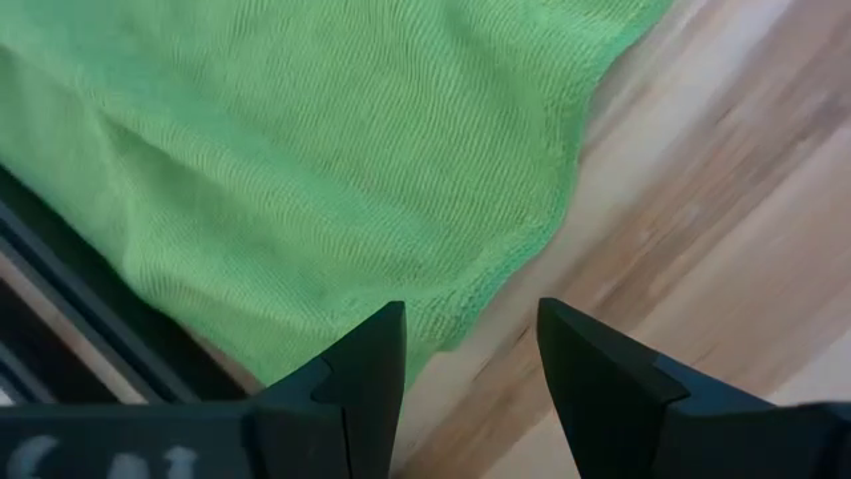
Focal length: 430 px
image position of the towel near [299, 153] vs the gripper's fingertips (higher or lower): higher
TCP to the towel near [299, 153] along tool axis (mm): 66
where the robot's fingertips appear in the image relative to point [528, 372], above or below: above
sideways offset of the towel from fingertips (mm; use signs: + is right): -59
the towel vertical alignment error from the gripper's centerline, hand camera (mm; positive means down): -32
